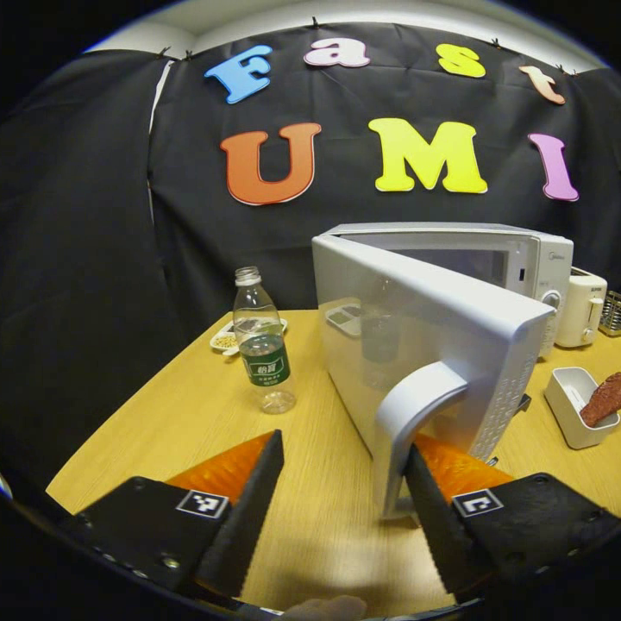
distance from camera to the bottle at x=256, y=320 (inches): 11.8
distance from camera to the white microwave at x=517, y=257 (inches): 13.8
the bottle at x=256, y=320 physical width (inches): 2.2
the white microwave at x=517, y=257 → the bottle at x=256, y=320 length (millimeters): 379
